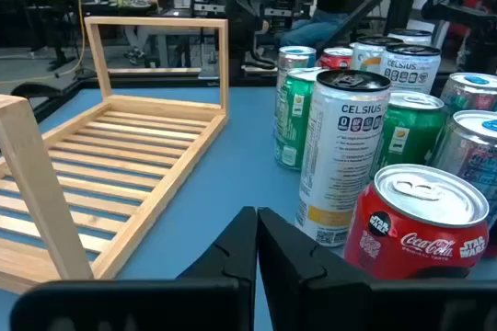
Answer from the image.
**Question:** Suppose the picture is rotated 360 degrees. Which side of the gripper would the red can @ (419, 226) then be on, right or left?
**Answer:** Right

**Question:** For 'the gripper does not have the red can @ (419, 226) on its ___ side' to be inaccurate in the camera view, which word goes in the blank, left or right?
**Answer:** Right

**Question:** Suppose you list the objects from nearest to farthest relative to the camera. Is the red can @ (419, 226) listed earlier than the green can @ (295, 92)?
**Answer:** Yes

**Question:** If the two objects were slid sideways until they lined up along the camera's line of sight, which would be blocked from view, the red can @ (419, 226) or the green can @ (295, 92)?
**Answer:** The green can

